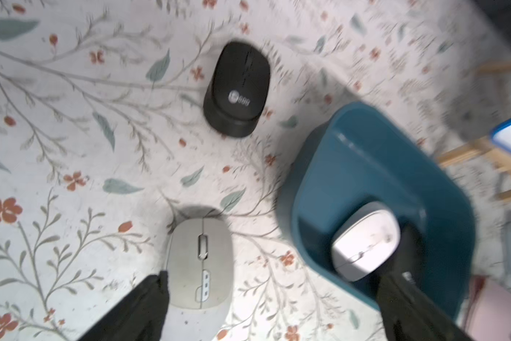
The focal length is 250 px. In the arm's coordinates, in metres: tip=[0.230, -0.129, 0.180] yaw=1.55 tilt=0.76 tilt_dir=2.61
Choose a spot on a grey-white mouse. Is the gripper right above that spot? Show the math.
Grey-white mouse: pixel (201, 250)
Spot straight below the gripper: (204, 233)
Error right in the picture ≈ -0.004 m
Error up in the picture ≈ -0.012 m
Picture right, in the arm's axes = (cos(yaw), sin(yaw)) = (cos(1.55), sin(1.55)) = (0.021, 1.000)
Picture up, in the arm's axes = (-sin(yaw), cos(yaw)) = (-1.000, 0.021)
Move = error right · picture right + error up · picture up = -0.004 · (0.021, 1.000) + (-0.012) · (-1.000, 0.021) = (0.012, -0.004) m
New position = tip + move = (0.230, -0.129) + (0.012, -0.004) = (0.242, -0.133) m
Distance to move = √(0.012² + (-0.004)²) = 0.013 m
Lined up (within 0.02 m)? 0.013 < 0.02, so yes
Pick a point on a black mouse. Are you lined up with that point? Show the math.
Black mouse: pixel (237, 90)
Spot straight below the gripper: (204, 233)
Error right in the picture ≈ 0.022 m
Error up in the picture ≈ 0.123 m
Picture right, in the arm's axes = (cos(yaw), sin(yaw)) = (cos(1.55), sin(1.55)) = (0.021, 1.000)
Picture up, in the arm's axes = (-sin(yaw), cos(yaw)) = (-1.000, 0.021)
Move = error right · picture right + error up · picture up = 0.022 · (0.021, 1.000) + 0.123 · (-1.000, 0.021) = (-0.123, 0.025) m
New position = tip + move = (0.230, -0.129) + (-0.123, 0.025) = (0.107, -0.104) m
Distance to move = √((-0.123)² + 0.025²) = 0.126 m
Lined up (within 0.02 m)? 0.126 ≥ 0.02, so no
